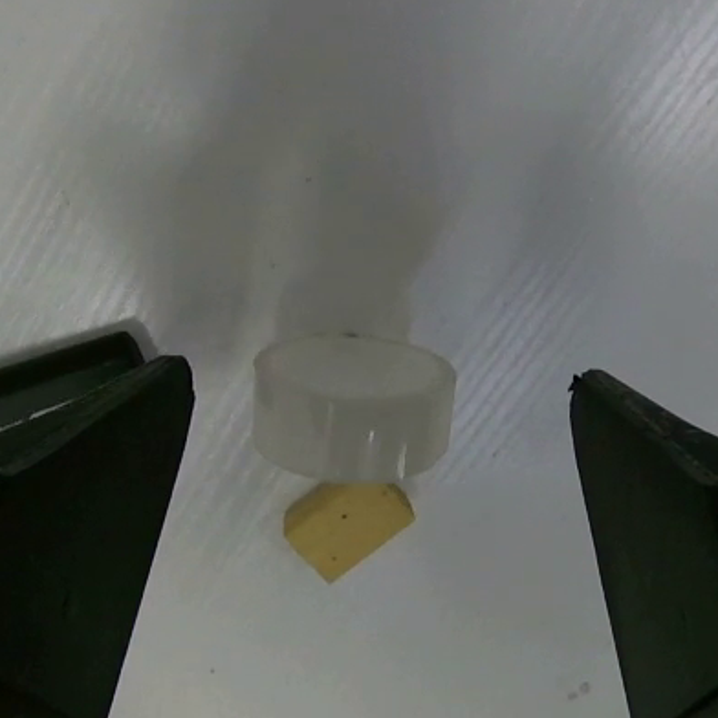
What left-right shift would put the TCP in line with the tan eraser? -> left: 1.3 centimetres
